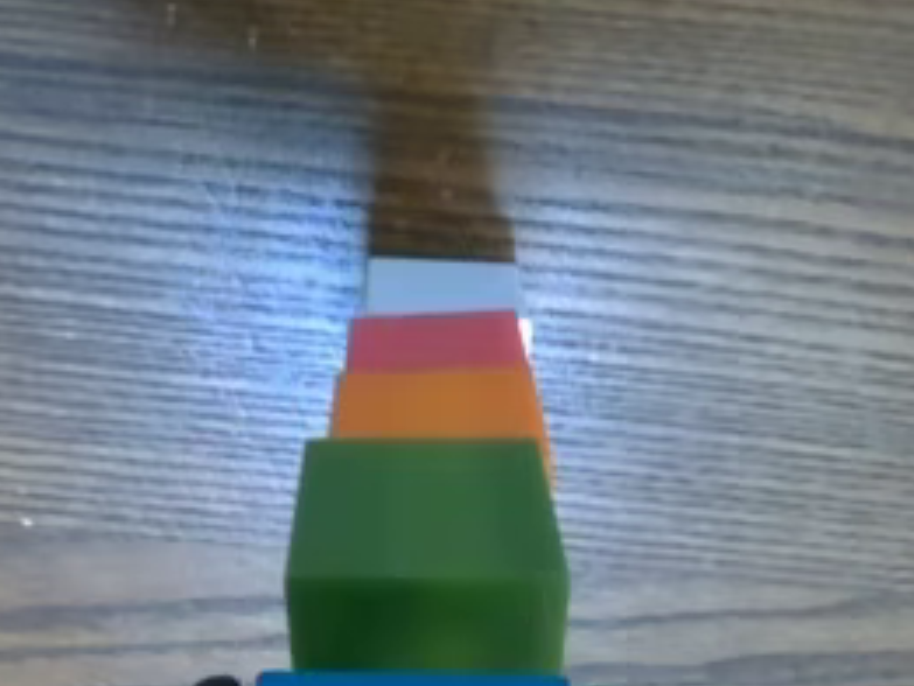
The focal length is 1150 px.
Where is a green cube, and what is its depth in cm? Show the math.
Pixel: (421, 561)
Edge pixels: (288, 556), (562, 556)
Apparent size = 562 - 288 = 274 px
Real size ≈ 2.7 cm
Depth = focal length · real size / apparent size = 1150 · 2.7 / 274 = 11.3 cm
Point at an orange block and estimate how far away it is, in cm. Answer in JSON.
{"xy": [478, 404], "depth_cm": 14.0}
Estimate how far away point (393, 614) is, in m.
0.110
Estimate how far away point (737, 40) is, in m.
0.183
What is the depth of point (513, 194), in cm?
19.4
